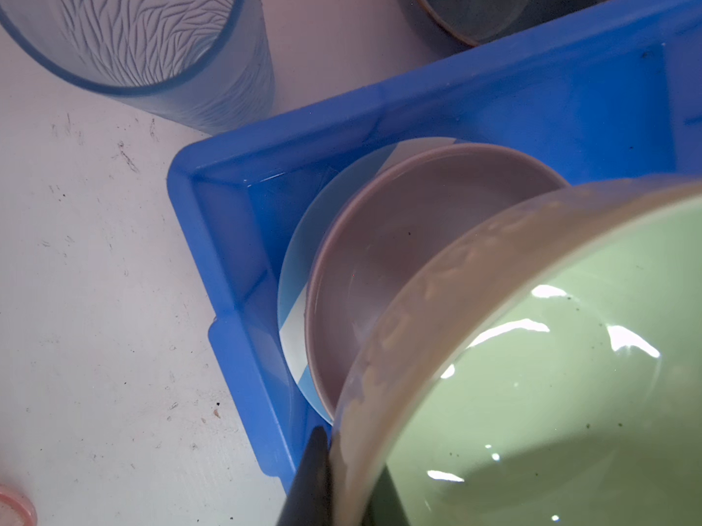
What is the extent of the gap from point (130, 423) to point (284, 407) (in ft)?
0.56

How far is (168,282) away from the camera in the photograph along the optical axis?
0.824 feet

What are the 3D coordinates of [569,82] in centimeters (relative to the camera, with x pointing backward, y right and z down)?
(-25.7, 16.7, -13.0)

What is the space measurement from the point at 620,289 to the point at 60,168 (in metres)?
0.33

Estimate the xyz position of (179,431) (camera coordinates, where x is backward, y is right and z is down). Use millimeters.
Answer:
(-274, -145, 133)

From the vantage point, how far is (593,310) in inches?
4.69

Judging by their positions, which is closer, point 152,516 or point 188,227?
point 188,227

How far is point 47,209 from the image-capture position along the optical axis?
23.3 cm

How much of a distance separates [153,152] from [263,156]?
120mm

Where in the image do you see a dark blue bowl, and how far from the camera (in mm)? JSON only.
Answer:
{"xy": [479, 3], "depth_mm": 237}

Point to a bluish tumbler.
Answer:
[132, 40]

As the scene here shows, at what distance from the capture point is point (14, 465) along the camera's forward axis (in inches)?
10.39

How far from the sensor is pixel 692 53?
244 mm

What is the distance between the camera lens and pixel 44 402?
0.26 meters

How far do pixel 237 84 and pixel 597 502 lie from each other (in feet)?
0.71

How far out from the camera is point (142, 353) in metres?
0.26

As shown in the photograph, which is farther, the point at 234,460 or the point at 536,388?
the point at 234,460

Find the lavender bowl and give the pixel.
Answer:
(387, 258)

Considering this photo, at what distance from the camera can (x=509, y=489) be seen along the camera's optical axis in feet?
0.45

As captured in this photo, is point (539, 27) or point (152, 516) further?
point (152, 516)
